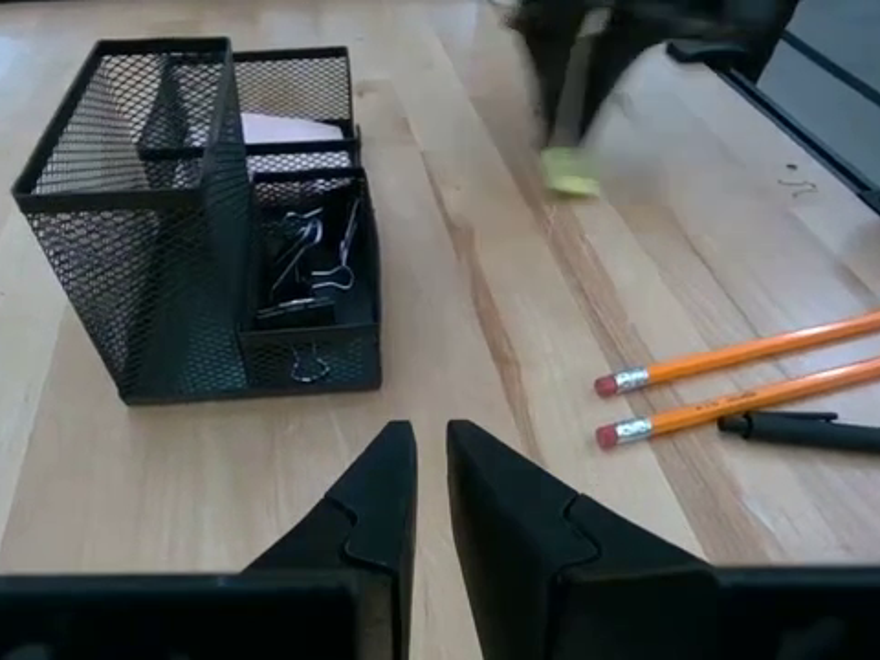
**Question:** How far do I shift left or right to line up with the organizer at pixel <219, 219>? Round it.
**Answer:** 6 cm to the left

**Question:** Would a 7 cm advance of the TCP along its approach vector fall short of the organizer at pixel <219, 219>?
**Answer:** yes

